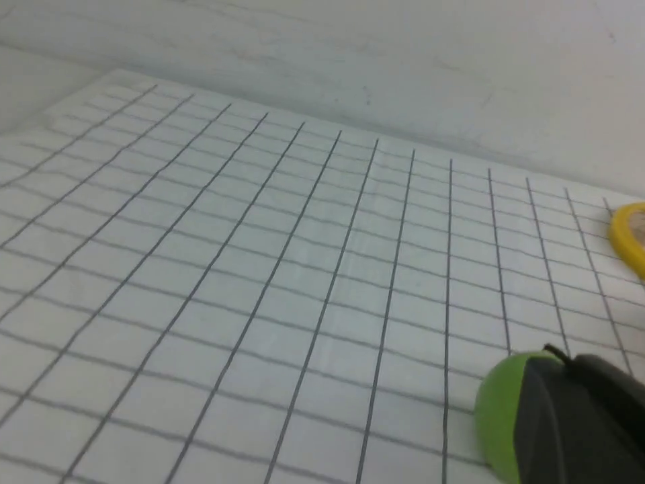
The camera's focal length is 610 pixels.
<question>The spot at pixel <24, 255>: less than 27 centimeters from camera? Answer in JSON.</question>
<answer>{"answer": false}</answer>
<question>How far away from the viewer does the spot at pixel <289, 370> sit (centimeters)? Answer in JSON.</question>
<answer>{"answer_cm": 39.6}</answer>
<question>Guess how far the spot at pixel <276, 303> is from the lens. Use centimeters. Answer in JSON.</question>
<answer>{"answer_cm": 45.0}</answer>
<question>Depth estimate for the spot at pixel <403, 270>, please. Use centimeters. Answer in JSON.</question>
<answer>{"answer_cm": 52.2}</answer>
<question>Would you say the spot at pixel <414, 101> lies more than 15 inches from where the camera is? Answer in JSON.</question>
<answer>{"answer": true}</answer>
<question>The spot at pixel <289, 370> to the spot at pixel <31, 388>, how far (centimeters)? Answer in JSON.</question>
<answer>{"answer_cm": 15.1}</answer>
